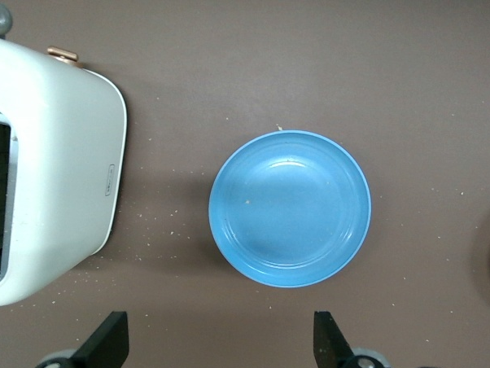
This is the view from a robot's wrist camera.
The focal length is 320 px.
- Which way is the toaster at <54, 117> from the gripper, left or right?
- Left.
- Which way must you shift to be aligned with the blue plate at <290, 203>: left or right?
- Right.
- From the hand camera, give the toaster at <54, 117>'s vertical offset from the gripper centerline. Measure in metres.
- 0.12 m up.
